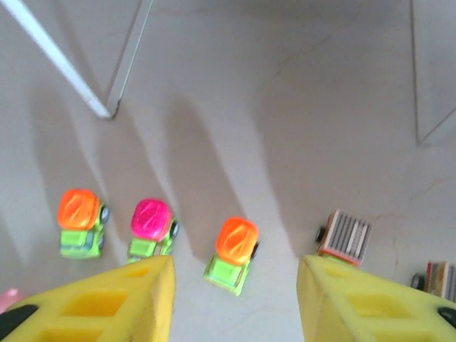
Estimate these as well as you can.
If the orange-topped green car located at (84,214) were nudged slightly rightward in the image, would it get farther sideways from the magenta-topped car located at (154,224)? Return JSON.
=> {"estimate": "no"}
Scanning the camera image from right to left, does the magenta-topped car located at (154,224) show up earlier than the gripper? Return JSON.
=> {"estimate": "no"}
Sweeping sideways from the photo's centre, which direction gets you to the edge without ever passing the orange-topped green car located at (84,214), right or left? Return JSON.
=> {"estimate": "right"}
